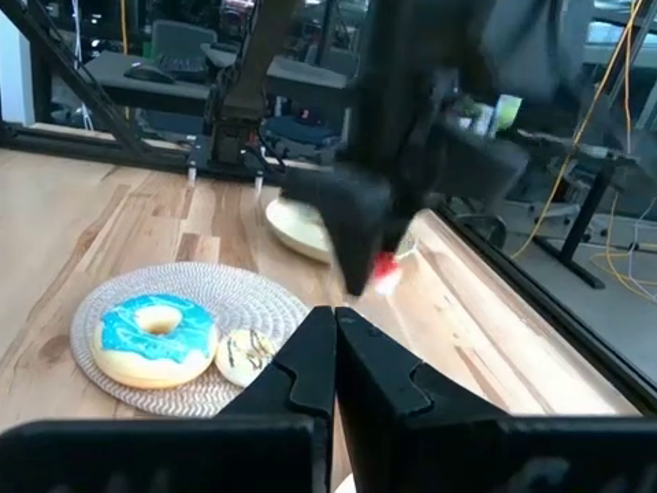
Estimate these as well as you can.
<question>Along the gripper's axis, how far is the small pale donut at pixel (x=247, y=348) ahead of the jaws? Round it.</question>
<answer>8 inches</answer>
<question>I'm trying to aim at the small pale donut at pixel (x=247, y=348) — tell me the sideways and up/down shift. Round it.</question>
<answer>left 2 inches, then down 5 inches</answer>
